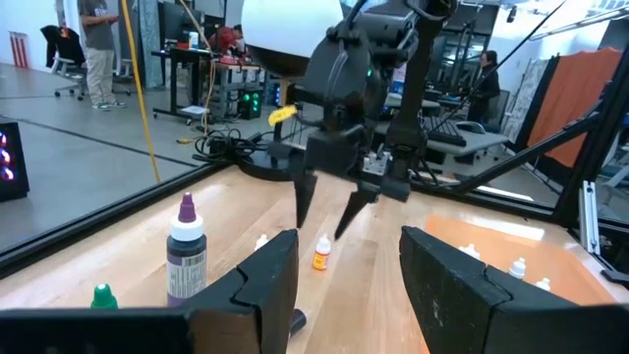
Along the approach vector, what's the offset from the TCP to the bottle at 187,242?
Still 14.5 centimeters.
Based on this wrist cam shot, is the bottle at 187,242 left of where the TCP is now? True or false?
True.
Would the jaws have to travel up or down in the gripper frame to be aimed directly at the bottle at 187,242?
Go down.
